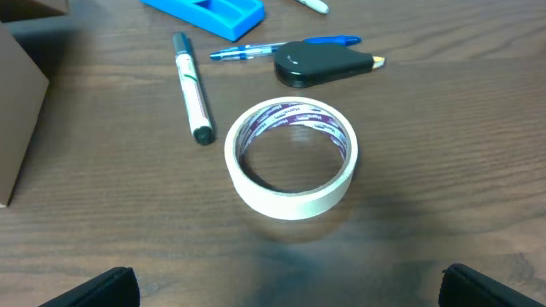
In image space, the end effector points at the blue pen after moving up.
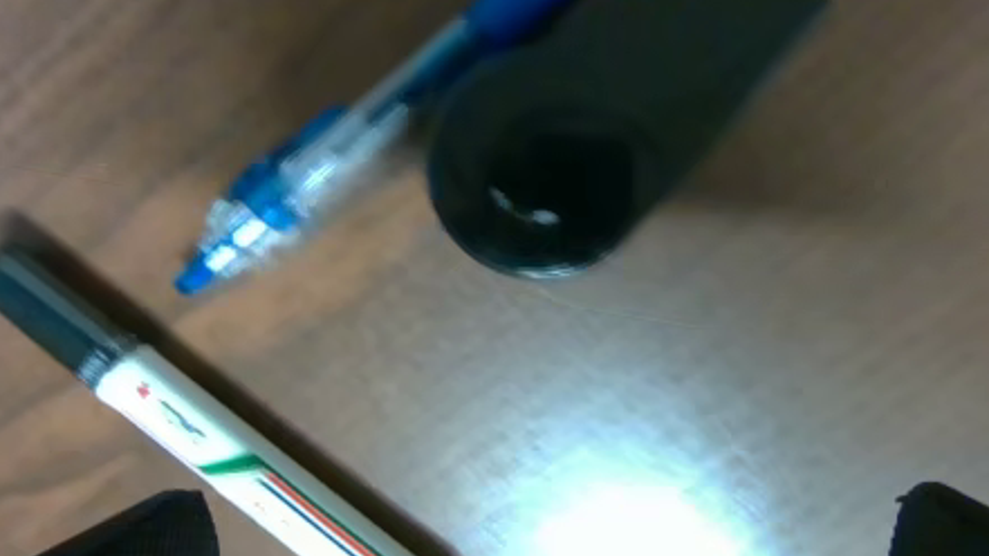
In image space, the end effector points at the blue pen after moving up.
